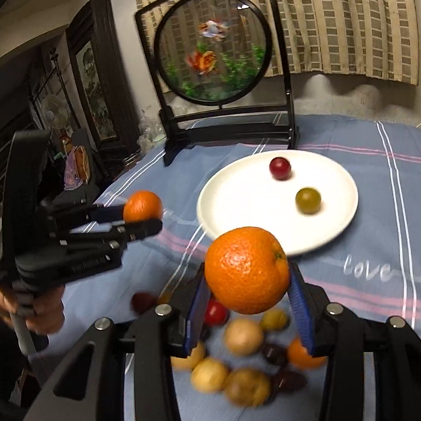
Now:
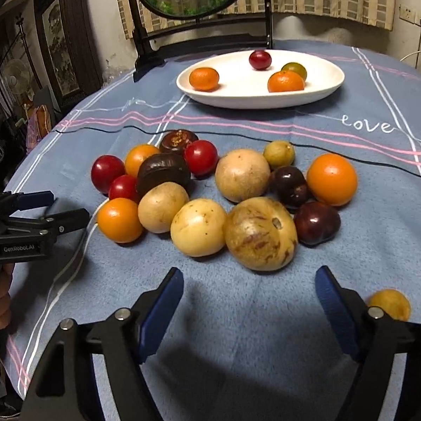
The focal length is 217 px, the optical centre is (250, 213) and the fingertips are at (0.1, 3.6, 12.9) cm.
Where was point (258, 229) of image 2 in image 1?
[241, 394]
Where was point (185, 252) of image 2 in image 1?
[200, 388]
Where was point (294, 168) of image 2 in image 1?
[278, 344]
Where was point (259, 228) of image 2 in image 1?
[241, 393]
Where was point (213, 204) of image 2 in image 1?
[218, 368]
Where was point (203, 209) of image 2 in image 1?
[211, 373]
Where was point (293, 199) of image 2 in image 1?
[275, 364]
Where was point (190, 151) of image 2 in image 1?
[206, 309]
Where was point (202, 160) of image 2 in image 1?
[215, 319]
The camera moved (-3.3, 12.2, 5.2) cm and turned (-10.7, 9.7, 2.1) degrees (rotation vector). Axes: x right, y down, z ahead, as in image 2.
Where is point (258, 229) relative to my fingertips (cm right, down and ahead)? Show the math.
Same point in image 1: (241, 394)
Lens distortion: too large to triangulate
Depth: about 11.1 cm
Right of the camera = (x - centre x) * depth / focal length = (258 - 250) * 11.1 / 217 = 0.4 cm
Down from the camera = (y - centre y) * depth / focal length = (229 - 213) * 11.1 / 217 = 0.8 cm
Offset = (right, down, depth) - fingertips = (0.4, 0.8, 11.1) - (0.1, 3.6, 12.9) = (0.3, -2.8, -1.8) cm
Between the fingers? no
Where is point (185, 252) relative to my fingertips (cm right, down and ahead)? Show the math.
Same point in image 1: (200, 388)
Lens distortion: too large to triangulate
Depth: about 12.7 cm
Right of the camera: about -4.0 cm
Down from the camera: about 2.4 cm
Offset = (right, down, depth) - fingertips = (-4.0, 2.4, 12.7) - (0.1, 3.6, 12.9) = (-4.1, -1.2, -0.2) cm
Between the fingers? maybe
